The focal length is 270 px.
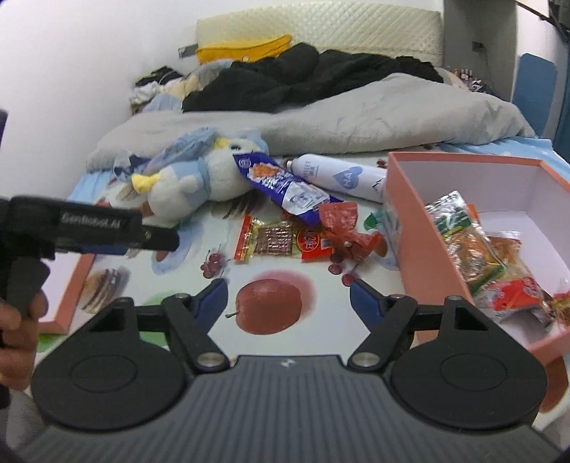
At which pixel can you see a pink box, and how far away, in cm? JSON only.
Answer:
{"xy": [403, 214], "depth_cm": 29.9}

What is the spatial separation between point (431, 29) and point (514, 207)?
1.776 meters

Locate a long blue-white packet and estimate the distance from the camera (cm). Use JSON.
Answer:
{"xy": [281, 185], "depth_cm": 41.3}

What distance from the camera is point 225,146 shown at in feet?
1.451

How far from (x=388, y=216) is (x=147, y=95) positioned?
68.45 inches

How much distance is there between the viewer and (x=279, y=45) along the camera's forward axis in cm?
143.0

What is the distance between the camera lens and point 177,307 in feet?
0.263

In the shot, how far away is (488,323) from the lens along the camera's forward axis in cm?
6.3

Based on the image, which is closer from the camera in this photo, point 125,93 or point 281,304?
point 281,304

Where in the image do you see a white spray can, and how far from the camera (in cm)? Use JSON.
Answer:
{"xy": [342, 175], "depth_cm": 43.6}

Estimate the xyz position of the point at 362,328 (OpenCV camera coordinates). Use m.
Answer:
(0.082, 0.119, 0.268)

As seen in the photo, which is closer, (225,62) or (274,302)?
(274,302)

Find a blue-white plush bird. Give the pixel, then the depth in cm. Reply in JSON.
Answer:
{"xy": [192, 182], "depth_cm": 40.2}

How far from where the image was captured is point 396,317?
0.076 metres

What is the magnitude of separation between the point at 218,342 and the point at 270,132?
0.440m

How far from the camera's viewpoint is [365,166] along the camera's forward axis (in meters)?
0.429

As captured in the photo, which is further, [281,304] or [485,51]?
[485,51]

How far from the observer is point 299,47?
0.779 meters

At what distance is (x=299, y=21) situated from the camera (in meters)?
1.415

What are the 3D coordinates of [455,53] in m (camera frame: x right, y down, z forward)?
(1.275, -1.286, 1.415)

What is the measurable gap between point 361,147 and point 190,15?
1849mm
